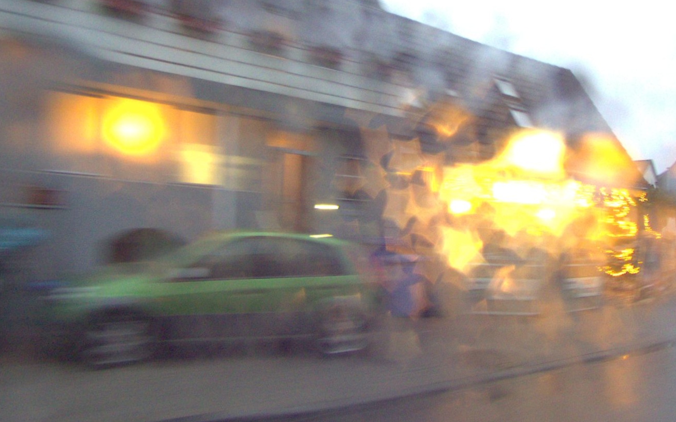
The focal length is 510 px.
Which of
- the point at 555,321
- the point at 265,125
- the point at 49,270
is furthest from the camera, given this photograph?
the point at 265,125

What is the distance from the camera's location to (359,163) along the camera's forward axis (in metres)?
11.0

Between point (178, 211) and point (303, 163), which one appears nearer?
point (178, 211)

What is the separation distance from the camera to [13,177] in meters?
7.83

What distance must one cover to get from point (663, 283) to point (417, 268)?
8.13 m

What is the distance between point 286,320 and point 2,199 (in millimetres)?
4466

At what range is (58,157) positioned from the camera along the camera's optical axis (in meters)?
8.25

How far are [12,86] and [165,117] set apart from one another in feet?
6.77

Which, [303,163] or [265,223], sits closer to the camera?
[265,223]

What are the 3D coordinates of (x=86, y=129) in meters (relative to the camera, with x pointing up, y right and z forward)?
(1.22, -3.91, 8.52)

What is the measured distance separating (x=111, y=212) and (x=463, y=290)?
5923 millimetres

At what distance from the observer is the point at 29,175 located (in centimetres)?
795

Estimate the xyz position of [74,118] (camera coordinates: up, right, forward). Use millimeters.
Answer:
(1371, -4057, 8470)

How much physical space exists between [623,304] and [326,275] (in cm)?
780

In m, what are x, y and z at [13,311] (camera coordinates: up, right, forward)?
(-1.30, -4.29, 7.22)

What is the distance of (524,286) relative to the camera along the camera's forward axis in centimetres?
888

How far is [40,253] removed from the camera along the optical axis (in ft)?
25.1

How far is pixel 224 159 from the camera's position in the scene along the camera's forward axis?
874 cm

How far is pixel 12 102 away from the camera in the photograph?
7991 mm

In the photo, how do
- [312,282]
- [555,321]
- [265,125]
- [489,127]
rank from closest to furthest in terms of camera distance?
[312,282] → [555,321] → [265,125] → [489,127]

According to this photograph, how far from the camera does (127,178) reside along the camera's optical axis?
341 inches

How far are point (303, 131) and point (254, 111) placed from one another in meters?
1.20

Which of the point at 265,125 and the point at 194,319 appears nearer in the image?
the point at 194,319
